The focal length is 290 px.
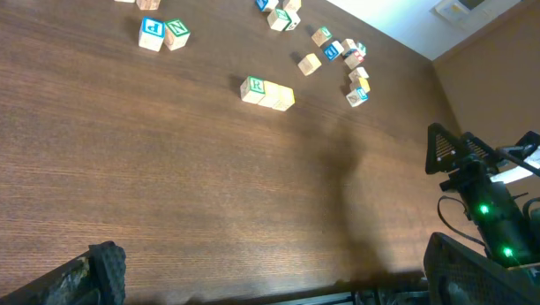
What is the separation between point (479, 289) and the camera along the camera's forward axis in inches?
2.81

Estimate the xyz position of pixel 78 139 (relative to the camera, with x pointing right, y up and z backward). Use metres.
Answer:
(-0.218, 0.015, -0.321)

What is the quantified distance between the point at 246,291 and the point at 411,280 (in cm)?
33.4

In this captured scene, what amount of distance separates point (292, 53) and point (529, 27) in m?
0.81

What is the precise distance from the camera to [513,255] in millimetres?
377

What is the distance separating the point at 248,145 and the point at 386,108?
46.7 centimetres

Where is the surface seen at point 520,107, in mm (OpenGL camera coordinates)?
(769, 138, -881)

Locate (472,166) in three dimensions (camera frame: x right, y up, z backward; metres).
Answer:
(0.290, -0.020, -0.410)

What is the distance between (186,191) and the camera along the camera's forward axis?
1.207 feet

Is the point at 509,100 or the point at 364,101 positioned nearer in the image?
the point at 364,101

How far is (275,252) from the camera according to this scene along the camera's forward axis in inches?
15.97

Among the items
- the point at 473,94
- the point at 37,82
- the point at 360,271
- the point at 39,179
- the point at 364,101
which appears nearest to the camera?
the point at 39,179

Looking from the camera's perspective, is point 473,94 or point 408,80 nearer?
point 408,80

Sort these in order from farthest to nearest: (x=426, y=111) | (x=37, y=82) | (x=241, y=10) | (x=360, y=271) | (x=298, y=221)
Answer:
(x=426, y=111), (x=241, y=10), (x=360, y=271), (x=298, y=221), (x=37, y=82)

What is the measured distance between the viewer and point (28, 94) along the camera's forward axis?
1.020 feet

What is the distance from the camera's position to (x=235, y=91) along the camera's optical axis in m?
0.48

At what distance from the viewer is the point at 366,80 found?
0.70m

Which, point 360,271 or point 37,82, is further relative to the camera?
point 360,271

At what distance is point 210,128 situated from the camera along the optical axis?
42.7 cm

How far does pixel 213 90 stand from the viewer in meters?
0.46

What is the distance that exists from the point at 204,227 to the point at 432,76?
3.419 feet

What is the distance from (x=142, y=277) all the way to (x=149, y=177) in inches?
4.47

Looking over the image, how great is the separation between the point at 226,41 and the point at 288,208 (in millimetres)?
314
